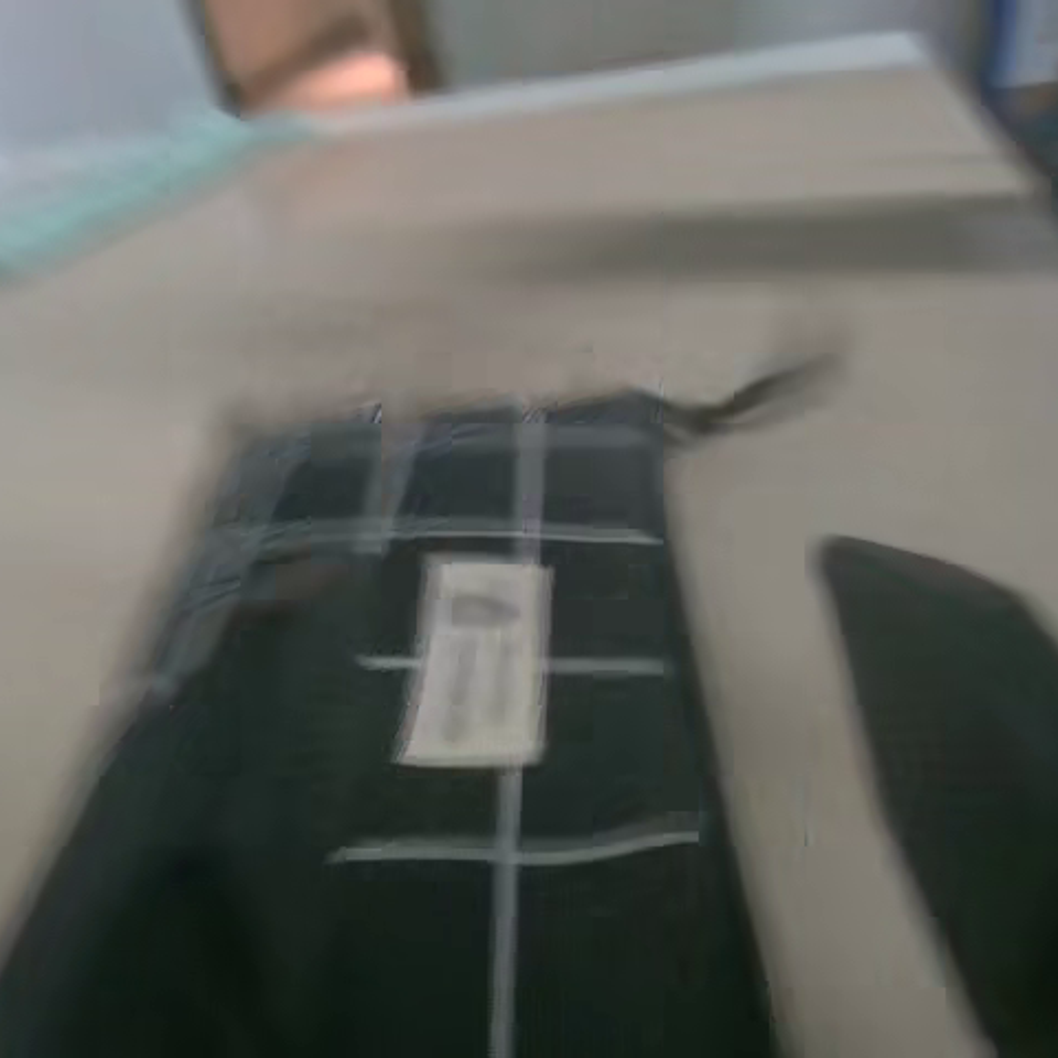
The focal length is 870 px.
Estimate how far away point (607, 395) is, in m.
0.260
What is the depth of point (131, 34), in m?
0.867
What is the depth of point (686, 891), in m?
0.140
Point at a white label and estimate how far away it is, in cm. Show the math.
Pixel: (474, 695)
Edges: (421, 661), (540, 667)
Span in pixels = sqrt((540 - 421)^2 + (667 - 661)^2) = 119 px
Real span ≈ 2.5 cm
Depth = focal length * real span / span in pixels = 870 * 2.5 / 119 = 18.3 cm
